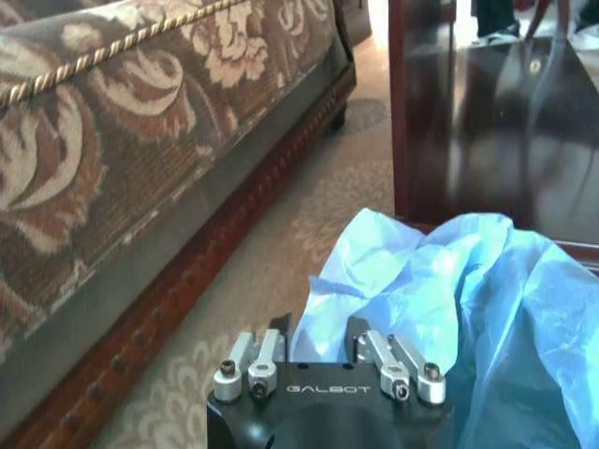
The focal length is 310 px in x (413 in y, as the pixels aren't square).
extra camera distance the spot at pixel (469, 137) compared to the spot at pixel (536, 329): 13.3 in
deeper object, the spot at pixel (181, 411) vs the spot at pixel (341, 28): the spot at pixel (341, 28)
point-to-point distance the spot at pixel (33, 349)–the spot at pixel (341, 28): 45.6 in
